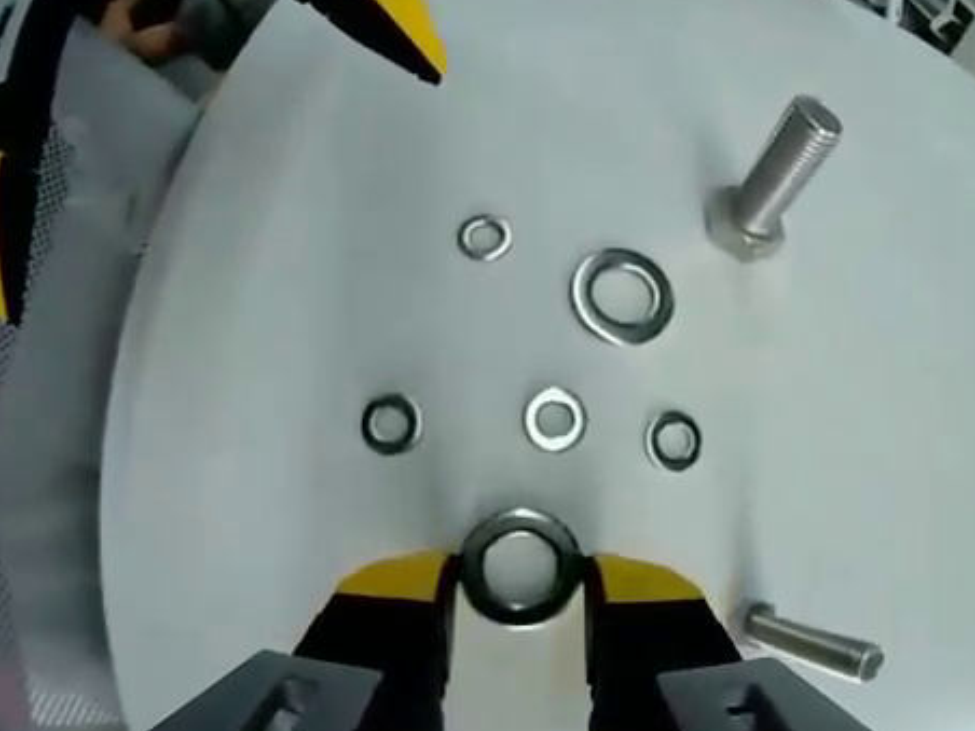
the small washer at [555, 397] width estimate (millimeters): 18
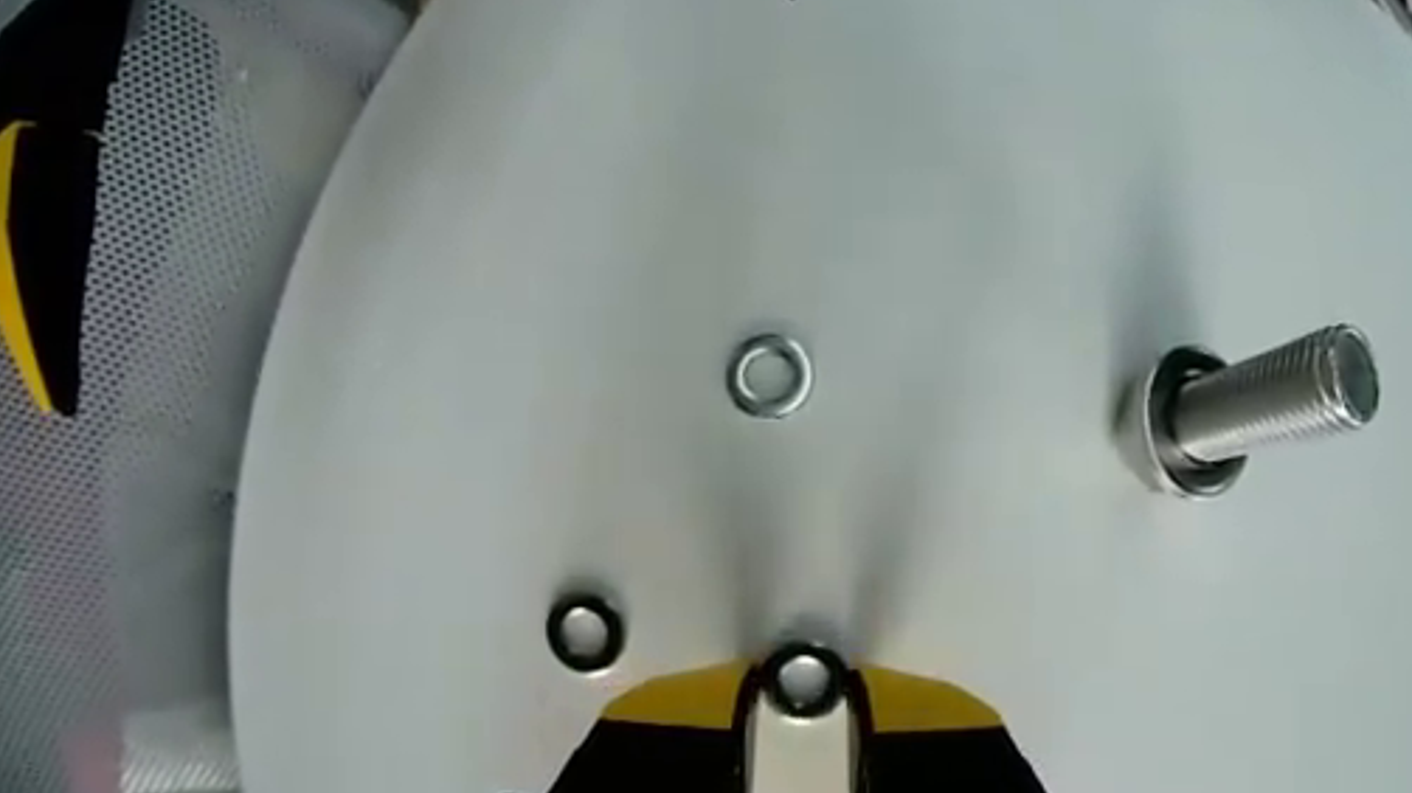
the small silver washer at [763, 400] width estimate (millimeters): 18
